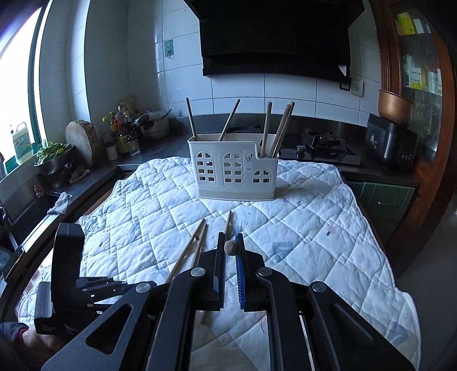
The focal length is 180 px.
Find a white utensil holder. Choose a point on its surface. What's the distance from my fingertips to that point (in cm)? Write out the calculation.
Where the fingertips would meet: at (229, 242), depth ≈ 12.9 cm
White utensil holder: at (229, 170), depth ≈ 37.8 cm
Ahead = object depth - fingertip depth = 37.8 - 12.9 = 24.9 cm
Right of the fingertips ≈ 0.2 cm
Down from the fingertips ≈ -8.7 cm
Total distance = √(ahead² + right² + down²) = √(24.9² + 0.2² + (-8.7)²) = 26.4 cm
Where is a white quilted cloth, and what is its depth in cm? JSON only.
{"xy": [313, 233], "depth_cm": 30.6}
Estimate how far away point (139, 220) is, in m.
0.371
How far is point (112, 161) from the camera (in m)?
0.815
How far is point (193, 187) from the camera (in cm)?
47.4
